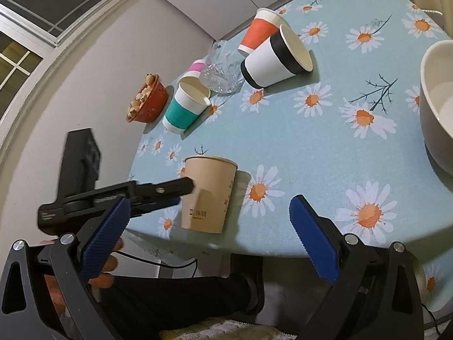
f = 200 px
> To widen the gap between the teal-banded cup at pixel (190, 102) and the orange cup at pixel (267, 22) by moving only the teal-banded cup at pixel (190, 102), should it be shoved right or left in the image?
Left
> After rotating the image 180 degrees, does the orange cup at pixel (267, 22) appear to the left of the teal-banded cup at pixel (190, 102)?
Yes
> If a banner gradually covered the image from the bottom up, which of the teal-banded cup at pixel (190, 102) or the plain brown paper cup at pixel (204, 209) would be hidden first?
The plain brown paper cup
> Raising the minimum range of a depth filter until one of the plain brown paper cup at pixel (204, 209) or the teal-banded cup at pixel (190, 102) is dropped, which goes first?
The plain brown paper cup
